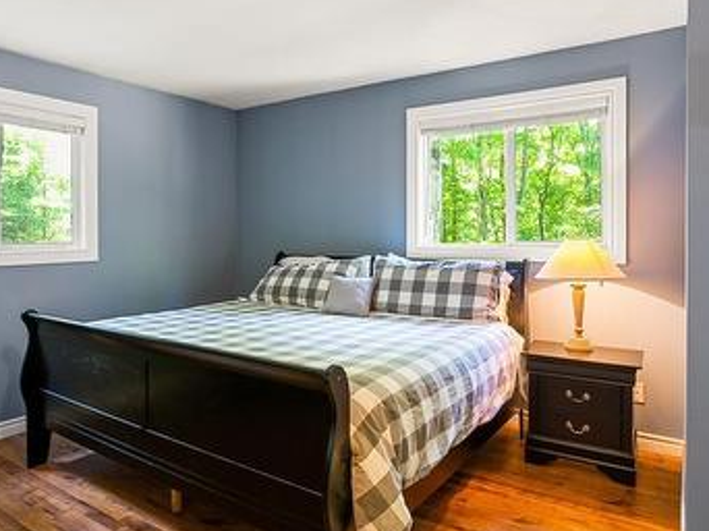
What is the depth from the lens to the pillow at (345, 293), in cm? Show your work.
Edges: (325, 296), (372, 296)
Real span parallel to the image plane ≈ 29.9 cm
Span in the image = 372 − 325 = 47 px
Focal length ≈ 540 px
Depth = focal length × real span / span in the image = 540 × 29.9 / 47 = 343.5 cm
